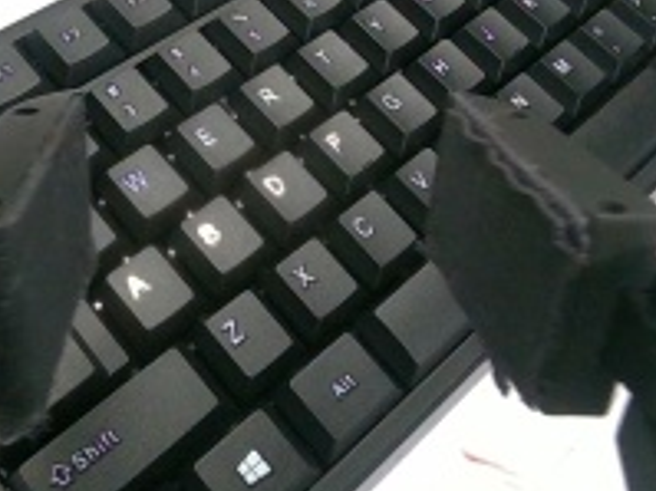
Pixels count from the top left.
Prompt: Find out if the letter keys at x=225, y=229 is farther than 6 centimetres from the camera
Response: Yep.

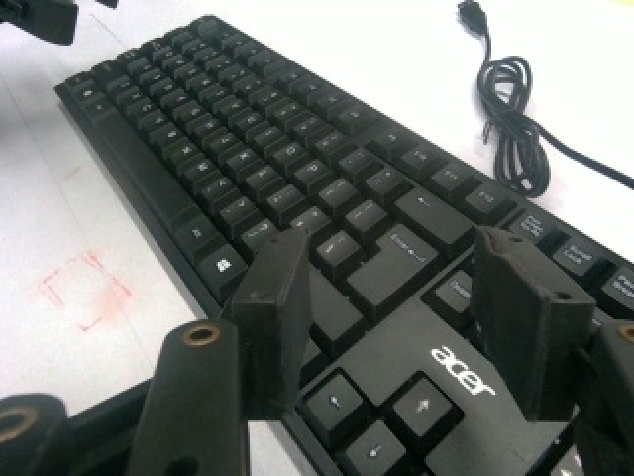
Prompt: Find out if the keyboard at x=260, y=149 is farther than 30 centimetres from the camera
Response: Nope.

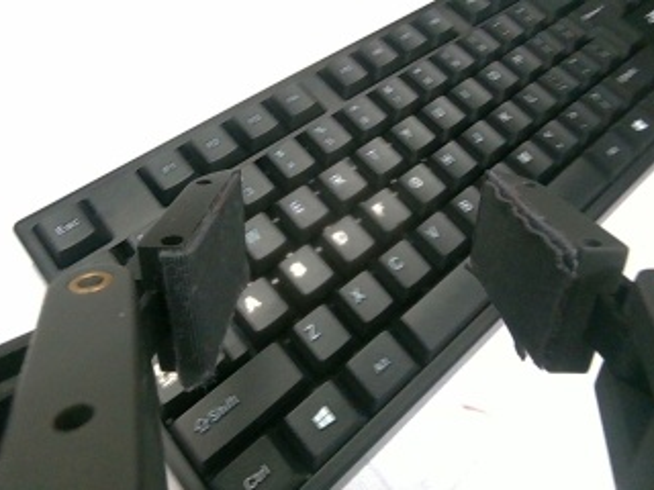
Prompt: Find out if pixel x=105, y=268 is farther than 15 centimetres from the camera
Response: Nope.

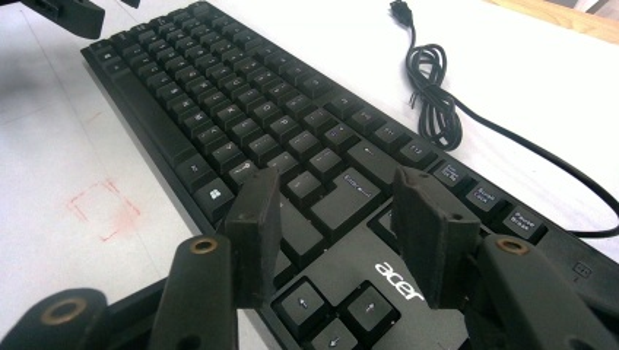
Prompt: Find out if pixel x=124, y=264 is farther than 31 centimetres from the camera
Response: Nope.

